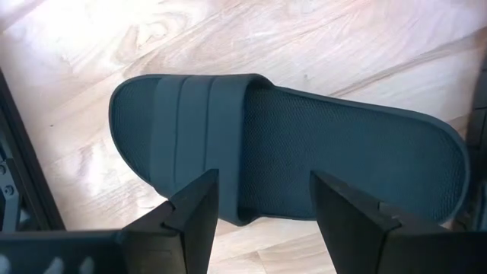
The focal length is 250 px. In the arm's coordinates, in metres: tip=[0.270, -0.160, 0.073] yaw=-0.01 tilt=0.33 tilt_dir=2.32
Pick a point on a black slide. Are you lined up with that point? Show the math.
Black slide: pixel (289, 148)
Going straight down, the gripper lands at: (282, 155)
Error right in the image ≈ 0.005 m
Error up in the image ≈ 0.005 m
Image right, in the arm's axes = (cos(yaw), sin(yaw)) = (cos(-0.01), sin(-0.01)) = (1.000, -0.010)
Image up, in the arm's axes = (-sin(yaw), cos(yaw)) = (0.010, 1.000)
Move = error right * image right + error up * image up = 0.005 * (1.000, -0.010) + 0.005 * (0.010, 1.000) = (0.005, 0.005) m
New position = tip + move = (0.270, -0.160) + (0.005, 0.005) = (0.275, -0.155) m
Length of the move = sqrt(0.005^2 + 0.005^2) = 0.007 m
Lined up (within 0.02 m)? 0.007 < 0.02, so yes
